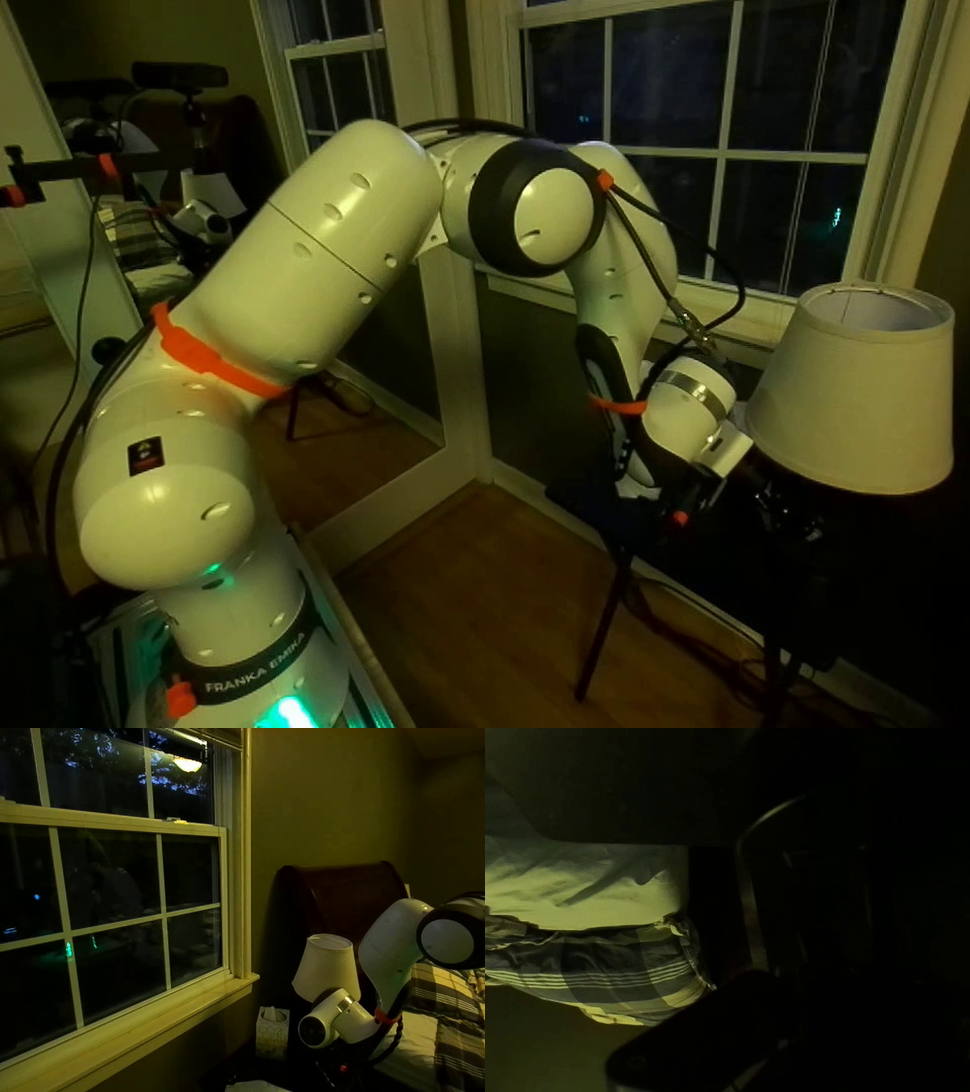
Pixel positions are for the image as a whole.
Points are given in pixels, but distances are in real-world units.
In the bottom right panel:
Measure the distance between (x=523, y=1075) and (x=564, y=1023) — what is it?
0.862ft

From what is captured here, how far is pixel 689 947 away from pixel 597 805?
539 millimetres

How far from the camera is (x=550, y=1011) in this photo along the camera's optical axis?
1.384m

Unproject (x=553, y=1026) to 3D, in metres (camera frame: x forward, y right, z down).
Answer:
(1.382, -0.630, 0.423)

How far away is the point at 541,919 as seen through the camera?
579mm

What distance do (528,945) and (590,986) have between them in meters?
0.132

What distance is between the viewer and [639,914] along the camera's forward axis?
0.590m

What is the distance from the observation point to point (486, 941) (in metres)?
0.645

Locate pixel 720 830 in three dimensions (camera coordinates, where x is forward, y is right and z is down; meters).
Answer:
(0.203, -0.004, -0.043)

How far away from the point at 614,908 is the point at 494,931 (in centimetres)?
18.1

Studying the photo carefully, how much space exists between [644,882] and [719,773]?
1.029ft

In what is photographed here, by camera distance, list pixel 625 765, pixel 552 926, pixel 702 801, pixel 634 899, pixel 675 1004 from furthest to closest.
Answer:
pixel 675 1004, pixel 552 926, pixel 634 899, pixel 702 801, pixel 625 765

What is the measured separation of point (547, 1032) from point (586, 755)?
1477 millimetres

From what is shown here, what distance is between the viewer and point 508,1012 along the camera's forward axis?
4.683 ft

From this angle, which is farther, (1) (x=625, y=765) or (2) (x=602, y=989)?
(2) (x=602, y=989)

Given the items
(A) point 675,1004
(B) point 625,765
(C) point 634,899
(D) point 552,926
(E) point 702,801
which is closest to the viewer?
(B) point 625,765

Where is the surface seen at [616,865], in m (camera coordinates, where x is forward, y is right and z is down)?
(0.427, -0.126, -0.051)

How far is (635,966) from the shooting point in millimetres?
690

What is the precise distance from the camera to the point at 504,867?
400 mm

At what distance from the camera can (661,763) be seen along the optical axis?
14.8 cm

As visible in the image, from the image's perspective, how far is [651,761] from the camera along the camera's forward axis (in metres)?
0.146

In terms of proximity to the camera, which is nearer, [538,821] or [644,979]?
[538,821]

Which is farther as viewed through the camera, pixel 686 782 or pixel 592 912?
pixel 592 912
